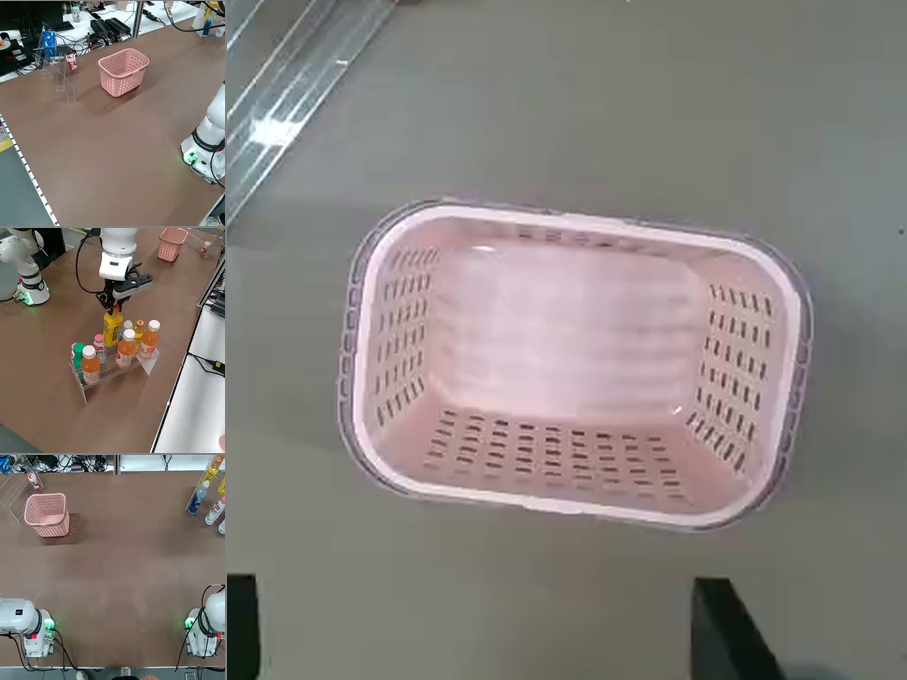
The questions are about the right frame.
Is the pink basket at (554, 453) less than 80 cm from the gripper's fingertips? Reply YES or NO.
YES

